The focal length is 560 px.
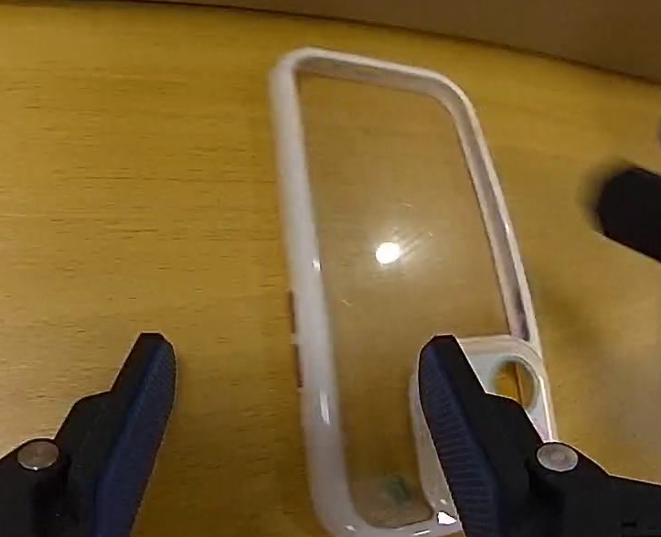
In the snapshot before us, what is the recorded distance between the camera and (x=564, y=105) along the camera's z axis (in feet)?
0.767

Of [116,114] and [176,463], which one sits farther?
[116,114]

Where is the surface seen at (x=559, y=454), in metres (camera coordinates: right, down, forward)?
(0.036, 0.030, 0.081)

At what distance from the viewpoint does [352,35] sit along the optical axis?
19.3 centimetres

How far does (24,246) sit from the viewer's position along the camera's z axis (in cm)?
12.0

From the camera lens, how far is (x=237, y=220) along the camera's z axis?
5.75 inches

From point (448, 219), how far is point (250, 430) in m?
0.091

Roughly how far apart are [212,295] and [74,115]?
0.206 ft

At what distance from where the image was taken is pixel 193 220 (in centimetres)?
14.1

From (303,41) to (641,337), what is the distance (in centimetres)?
16.8

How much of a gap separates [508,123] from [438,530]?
0.500ft

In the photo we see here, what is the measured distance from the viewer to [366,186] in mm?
167

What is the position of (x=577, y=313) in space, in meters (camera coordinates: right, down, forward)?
(0.086, 0.018, 0.183)

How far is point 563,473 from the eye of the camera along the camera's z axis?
7.6cm

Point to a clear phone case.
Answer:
[397, 292]

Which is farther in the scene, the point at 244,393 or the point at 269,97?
the point at 269,97

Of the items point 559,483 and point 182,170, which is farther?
point 182,170

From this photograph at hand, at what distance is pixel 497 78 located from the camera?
0.720ft
